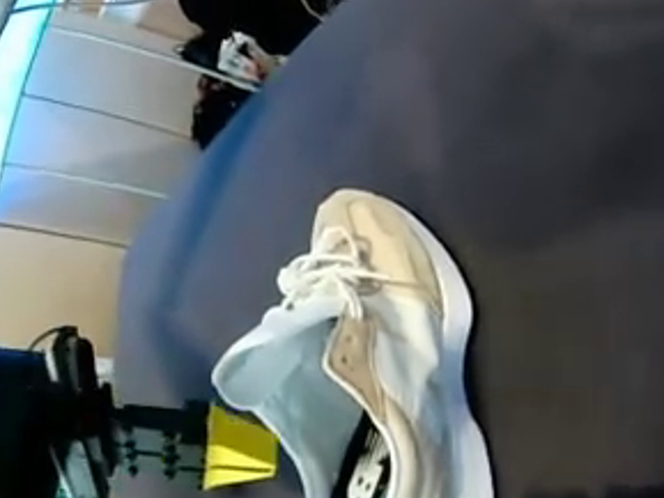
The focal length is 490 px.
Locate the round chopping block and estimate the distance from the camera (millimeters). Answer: I'd need a view that shows the round chopping block, and this one doesn't.
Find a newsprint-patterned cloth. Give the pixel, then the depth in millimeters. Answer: I can't tell, because I don't see any newsprint-patterned cloth.
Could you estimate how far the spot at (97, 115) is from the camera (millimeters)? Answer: approx. 2442 mm
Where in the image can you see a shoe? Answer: (375, 372)
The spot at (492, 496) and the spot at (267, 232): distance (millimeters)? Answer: approx. 399 mm
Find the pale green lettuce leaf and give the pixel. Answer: I can't tell, because I don't see any pale green lettuce leaf.
